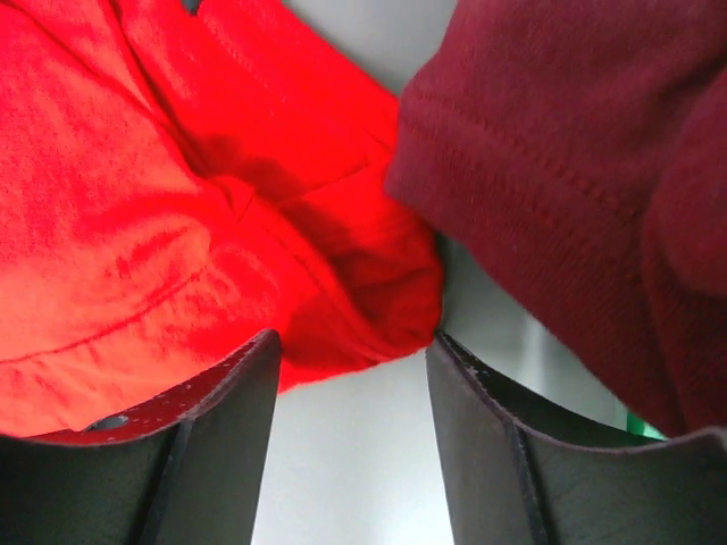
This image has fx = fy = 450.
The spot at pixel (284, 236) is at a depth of 13.2 centimetres.
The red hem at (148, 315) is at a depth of 15.7 centimetres.
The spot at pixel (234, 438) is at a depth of 9.0 centimetres.
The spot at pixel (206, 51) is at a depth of 13.5 centimetres.
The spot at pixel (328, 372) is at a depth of 14.6 centimetres.
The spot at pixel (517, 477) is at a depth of 6.3 centimetres.
